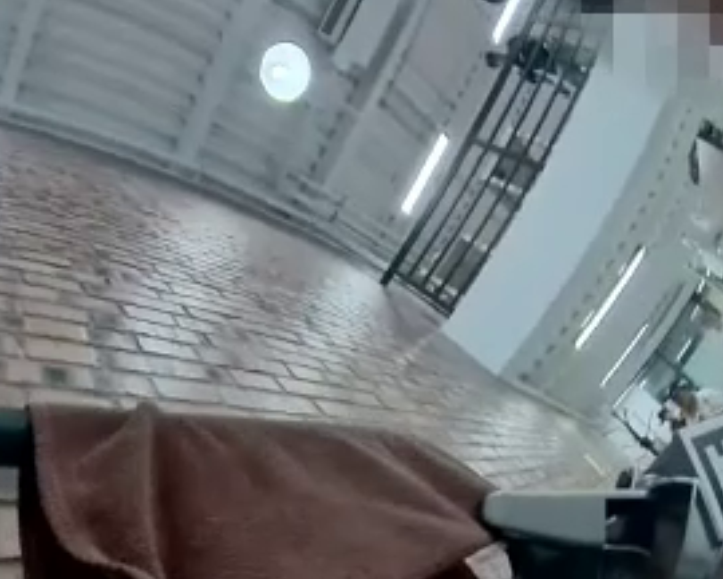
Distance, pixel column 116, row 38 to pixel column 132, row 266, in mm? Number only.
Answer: 3851
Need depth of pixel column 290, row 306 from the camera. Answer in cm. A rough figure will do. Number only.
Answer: 144
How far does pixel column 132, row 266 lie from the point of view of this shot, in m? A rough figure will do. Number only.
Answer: 0.93
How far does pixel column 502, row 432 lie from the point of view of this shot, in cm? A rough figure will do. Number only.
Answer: 177
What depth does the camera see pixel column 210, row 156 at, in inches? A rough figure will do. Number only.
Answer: 179
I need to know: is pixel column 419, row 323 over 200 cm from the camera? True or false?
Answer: True.
